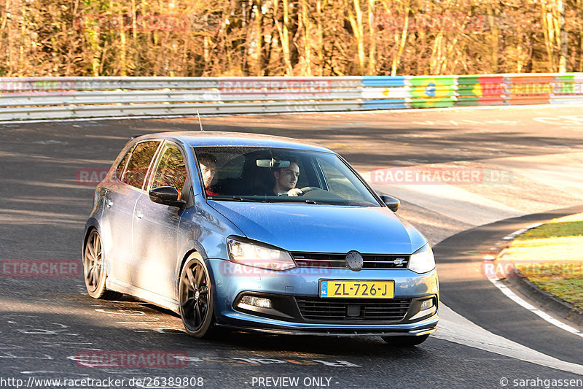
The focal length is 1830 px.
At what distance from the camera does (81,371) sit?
36.6ft

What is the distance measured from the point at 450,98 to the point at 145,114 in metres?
17.6

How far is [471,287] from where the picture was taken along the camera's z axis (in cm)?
2205

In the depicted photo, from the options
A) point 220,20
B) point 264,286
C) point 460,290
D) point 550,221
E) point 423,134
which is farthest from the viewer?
point 220,20

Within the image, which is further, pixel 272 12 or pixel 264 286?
pixel 272 12

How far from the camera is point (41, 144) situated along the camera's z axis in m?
38.4

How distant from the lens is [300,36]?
72.4 meters

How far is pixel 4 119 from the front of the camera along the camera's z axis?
144 ft

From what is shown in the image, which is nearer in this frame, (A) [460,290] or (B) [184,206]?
(B) [184,206]

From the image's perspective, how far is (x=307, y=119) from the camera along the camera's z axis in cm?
5306

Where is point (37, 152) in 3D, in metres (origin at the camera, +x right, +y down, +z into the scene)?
(-5.07, -0.84, 36.56)

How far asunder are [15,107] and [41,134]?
3.66 metres

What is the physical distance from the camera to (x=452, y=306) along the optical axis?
2008 centimetres

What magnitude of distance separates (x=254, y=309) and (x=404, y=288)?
1.15 metres

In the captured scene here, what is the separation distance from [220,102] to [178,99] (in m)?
2.10

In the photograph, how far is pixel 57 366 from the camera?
11320 millimetres

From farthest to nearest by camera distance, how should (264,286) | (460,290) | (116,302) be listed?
1. (460,290)
2. (116,302)
3. (264,286)

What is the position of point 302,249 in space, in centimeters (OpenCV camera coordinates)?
(7, 39, 1273)

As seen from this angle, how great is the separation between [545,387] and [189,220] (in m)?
3.18

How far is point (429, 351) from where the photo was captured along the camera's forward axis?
46.7 ft

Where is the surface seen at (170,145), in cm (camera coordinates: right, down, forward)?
(-107, -43, 1609)

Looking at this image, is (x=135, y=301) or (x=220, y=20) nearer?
(x=135, y=301)

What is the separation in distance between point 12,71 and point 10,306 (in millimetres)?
42217
